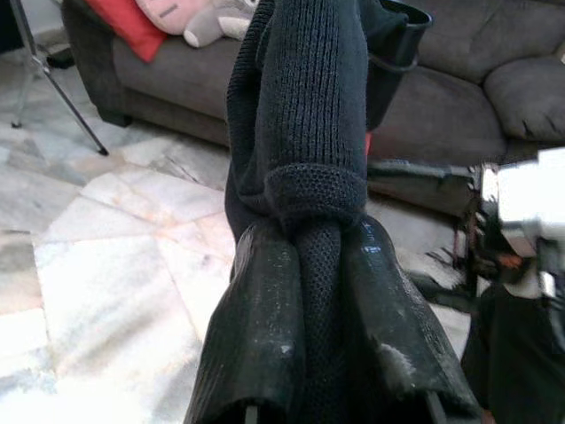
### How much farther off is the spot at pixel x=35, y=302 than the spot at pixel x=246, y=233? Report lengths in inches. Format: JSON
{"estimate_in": 33.4}

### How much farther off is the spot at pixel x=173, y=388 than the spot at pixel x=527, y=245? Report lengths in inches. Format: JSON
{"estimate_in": 25.6}

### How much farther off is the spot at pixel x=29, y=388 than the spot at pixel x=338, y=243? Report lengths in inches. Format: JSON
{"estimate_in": 28.3}

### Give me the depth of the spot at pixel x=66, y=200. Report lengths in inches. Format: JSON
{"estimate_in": 47.5}

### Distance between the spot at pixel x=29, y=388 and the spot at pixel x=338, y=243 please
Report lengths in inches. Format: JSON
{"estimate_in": 39.1}

